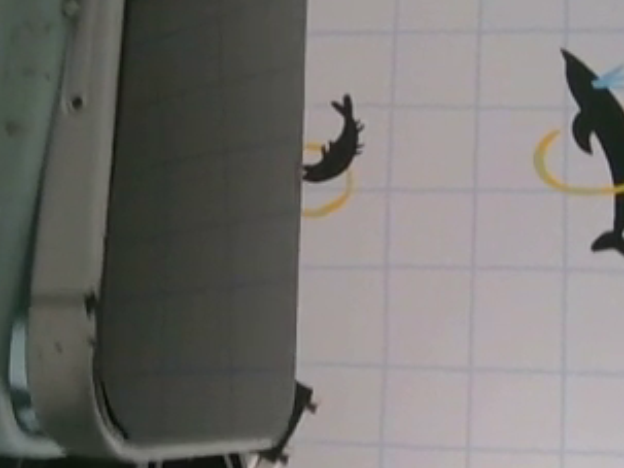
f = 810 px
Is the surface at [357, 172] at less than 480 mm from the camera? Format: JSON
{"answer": false}
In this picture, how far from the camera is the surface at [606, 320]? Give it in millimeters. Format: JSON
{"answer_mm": 693}
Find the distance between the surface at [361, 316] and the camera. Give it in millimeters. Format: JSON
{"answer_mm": 692}
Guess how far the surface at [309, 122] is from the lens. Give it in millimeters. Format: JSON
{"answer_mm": 716}
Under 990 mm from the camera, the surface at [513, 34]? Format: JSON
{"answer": true}
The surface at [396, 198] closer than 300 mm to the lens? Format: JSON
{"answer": false}
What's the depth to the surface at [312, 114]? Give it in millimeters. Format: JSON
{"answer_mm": 717}
